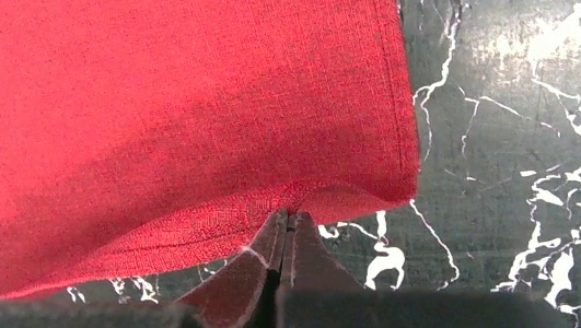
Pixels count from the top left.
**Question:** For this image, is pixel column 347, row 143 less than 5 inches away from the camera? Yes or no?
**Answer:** no

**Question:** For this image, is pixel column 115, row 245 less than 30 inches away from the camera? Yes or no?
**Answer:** yes

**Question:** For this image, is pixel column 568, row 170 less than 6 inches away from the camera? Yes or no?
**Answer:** no

